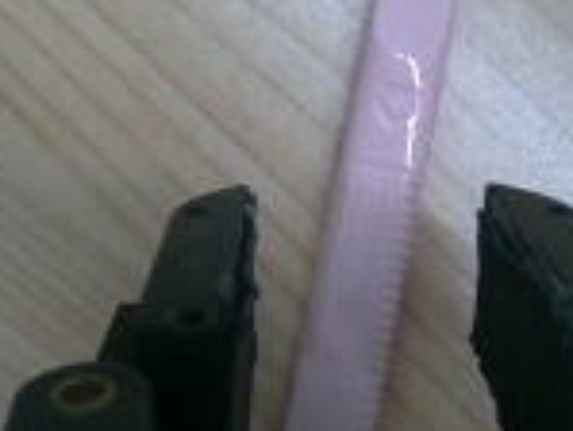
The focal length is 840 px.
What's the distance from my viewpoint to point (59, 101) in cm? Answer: 13.0 cm, roughly.
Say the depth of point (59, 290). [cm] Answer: That's 13.0 cm.
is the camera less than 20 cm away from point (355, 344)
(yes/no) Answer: Yes.
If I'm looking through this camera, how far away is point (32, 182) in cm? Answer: Around 13.0 cm.
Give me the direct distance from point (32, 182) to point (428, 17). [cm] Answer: About 6.6 cm, straight-line.
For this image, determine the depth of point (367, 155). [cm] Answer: 12.8 cm from the camera.
